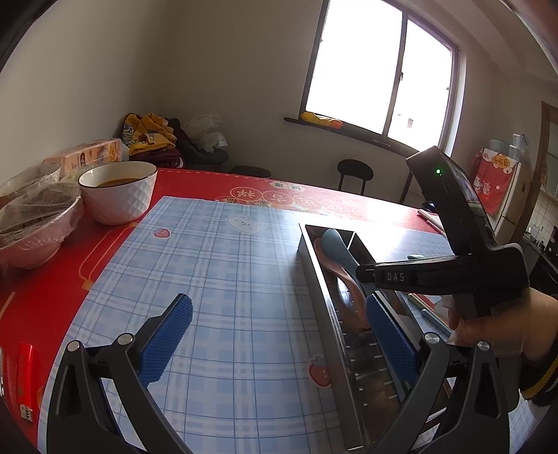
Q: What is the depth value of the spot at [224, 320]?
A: The camera is 187 millimetres from the spot at [224, 320].
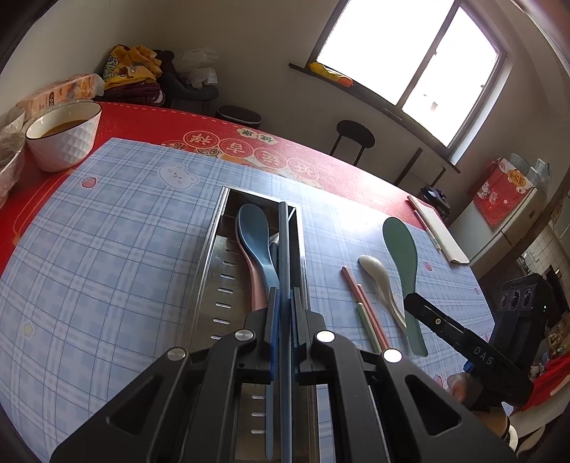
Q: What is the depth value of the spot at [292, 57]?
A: The camera is 871 millimetres from the spot at [292, 57].
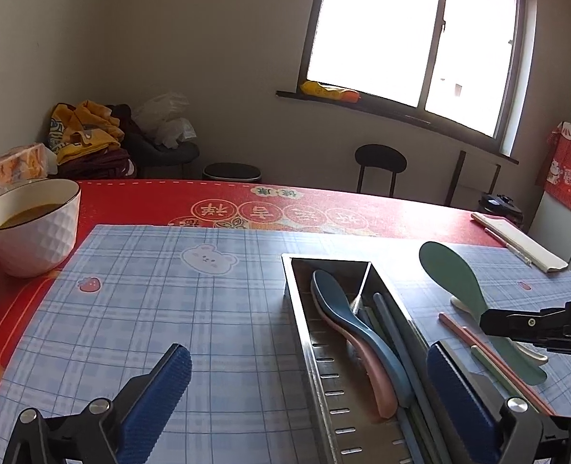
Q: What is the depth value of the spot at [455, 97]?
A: The camera is 1407 millimetres from the spot at [455, 97].
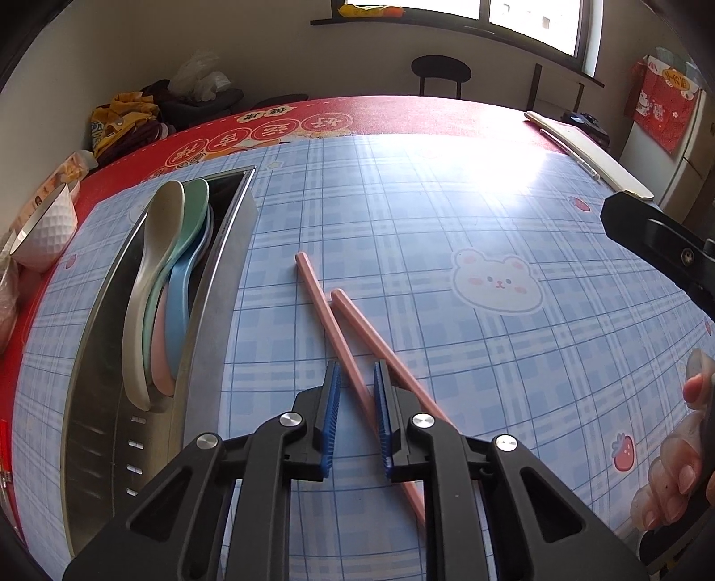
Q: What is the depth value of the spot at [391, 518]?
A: The camera is 91 millimetres from the spot at [391, 518].
